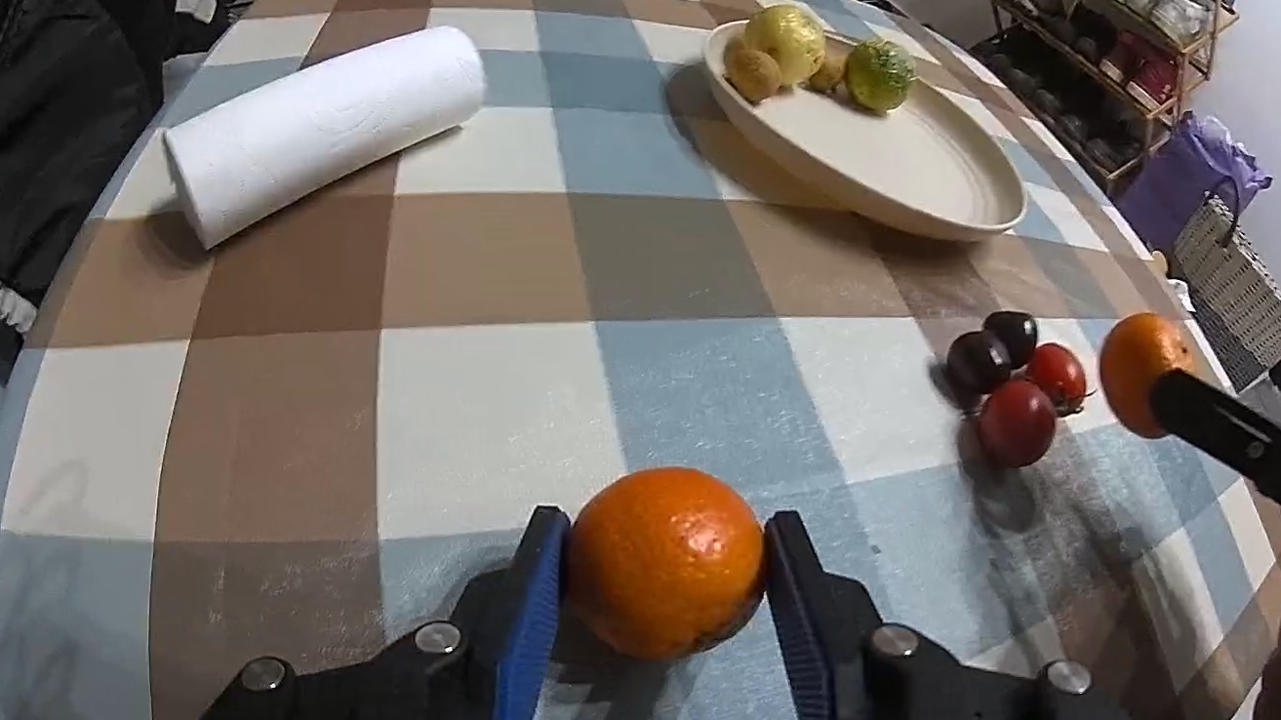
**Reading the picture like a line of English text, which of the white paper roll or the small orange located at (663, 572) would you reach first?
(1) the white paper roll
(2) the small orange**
1

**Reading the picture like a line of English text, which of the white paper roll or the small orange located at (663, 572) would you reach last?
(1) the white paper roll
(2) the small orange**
2

